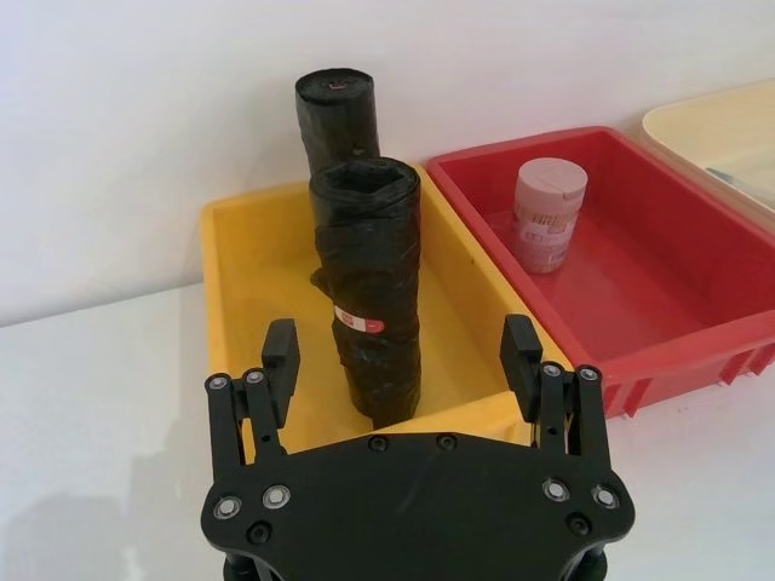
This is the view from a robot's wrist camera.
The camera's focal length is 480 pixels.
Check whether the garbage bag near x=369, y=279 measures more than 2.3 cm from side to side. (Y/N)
Y.
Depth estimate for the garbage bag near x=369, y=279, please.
It's about 219 mm away.
